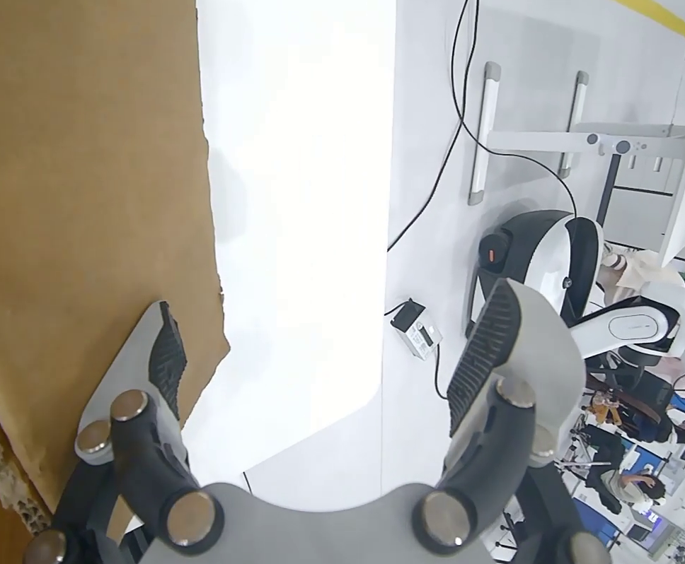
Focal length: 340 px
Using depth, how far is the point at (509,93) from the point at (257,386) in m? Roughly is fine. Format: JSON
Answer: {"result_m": 1.33}
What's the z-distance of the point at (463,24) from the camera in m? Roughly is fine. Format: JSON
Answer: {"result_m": 0.98}
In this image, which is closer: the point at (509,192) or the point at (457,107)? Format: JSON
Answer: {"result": "point at (457,107)"}
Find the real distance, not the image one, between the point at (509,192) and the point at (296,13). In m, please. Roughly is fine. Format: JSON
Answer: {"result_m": 1.34}
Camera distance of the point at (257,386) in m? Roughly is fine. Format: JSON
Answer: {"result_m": 0.31}
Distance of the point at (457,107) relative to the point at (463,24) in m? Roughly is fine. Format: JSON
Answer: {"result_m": 0.24}
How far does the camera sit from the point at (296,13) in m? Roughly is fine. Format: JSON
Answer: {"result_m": 0.22}
